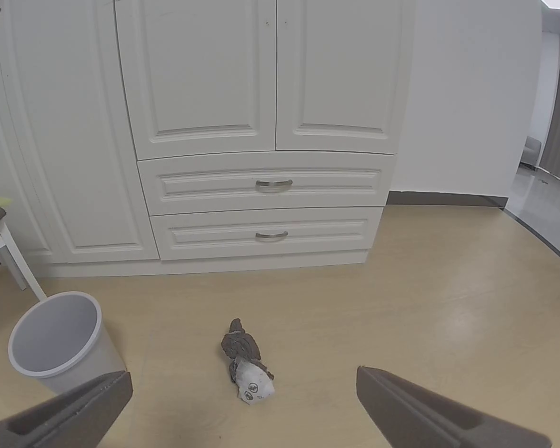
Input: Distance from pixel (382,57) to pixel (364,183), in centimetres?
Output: approximately 37.7 cm
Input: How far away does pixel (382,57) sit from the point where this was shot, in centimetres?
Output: approximately 61.1 cm
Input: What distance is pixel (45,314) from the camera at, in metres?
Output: approximately 0.394 m
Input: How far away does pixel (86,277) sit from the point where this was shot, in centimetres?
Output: approximately 78.9 cm
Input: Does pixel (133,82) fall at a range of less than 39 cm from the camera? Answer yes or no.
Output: no
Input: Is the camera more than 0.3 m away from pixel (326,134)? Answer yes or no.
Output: yes
